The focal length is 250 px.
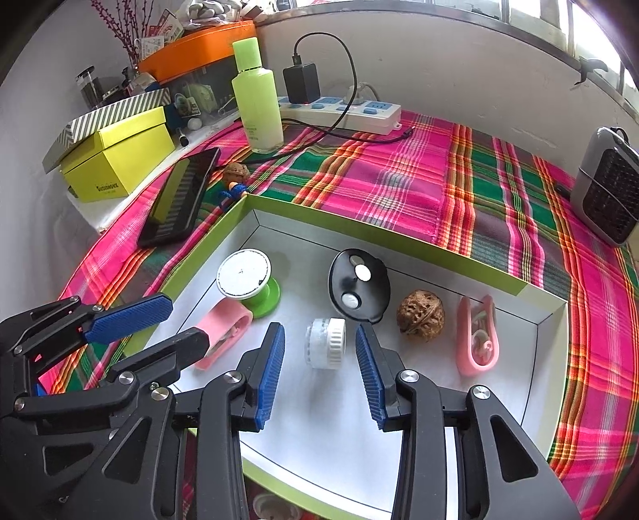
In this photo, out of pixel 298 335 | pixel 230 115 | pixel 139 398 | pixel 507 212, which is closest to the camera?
pixel 139 398

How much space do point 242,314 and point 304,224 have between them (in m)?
0.07

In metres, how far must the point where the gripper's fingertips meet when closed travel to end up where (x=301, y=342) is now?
0.02

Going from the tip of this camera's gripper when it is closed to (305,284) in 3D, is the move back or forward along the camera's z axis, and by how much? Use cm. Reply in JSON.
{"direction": "forward", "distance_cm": 3.5}

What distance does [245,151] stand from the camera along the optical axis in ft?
0.98

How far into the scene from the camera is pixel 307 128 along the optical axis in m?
0.31

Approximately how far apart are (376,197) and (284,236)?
88mm

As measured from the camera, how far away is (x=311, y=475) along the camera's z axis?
0.10 m

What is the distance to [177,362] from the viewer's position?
0.296ft

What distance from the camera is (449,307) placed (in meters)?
0.14

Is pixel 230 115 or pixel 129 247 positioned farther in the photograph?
pixel 230 115

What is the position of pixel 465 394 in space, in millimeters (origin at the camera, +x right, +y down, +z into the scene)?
(54, 45, 69)

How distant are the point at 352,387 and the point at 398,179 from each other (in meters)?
0.19

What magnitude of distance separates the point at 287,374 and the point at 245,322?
0.04 meters

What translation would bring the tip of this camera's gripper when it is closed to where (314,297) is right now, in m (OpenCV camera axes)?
(-0.003, -0.018, 0.029)

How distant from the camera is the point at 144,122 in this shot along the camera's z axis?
28.4 cm

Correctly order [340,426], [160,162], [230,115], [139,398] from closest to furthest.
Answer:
[139,398]
[340,426]
[160,162]
[230,115]

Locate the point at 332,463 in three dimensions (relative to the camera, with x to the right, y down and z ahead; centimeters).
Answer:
(0.8, 10.2, 10.0)

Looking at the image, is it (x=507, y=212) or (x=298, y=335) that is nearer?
(x=298, y=335)

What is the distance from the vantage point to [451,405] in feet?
0.21

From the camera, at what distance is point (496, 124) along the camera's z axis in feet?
1.01

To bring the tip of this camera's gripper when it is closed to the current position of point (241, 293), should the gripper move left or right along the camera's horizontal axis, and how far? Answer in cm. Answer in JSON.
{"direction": "left", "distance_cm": 4.3}

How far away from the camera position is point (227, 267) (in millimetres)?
140

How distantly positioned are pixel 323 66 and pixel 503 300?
20.79 inches

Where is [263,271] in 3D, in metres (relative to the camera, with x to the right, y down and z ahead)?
(-0.030, 0.002, 0.135)

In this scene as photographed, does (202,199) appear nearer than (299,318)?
No

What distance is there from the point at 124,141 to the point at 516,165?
0.58 metres
